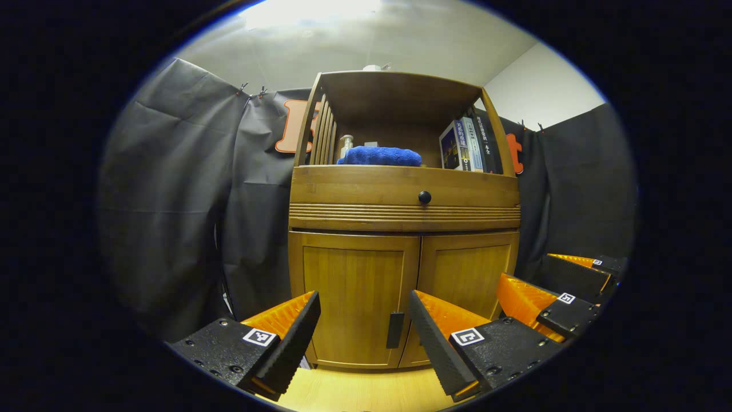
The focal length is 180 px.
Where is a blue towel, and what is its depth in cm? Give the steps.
Pixel: (364, 155)
Edges: (345, 155), (420, 157)
Size in pixels = √((420 - 345)² + (157 - 155)²) = 75 px
Real size ≈ 16.7 cm
Depth = focal length · real size / size in pixels = 180 · 16.7 / 75 = 40.1 cm
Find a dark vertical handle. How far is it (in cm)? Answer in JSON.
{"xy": [397, 315], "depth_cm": 31.3}
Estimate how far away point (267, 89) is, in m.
0.743
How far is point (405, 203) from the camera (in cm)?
34.0
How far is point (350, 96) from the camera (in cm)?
57.1
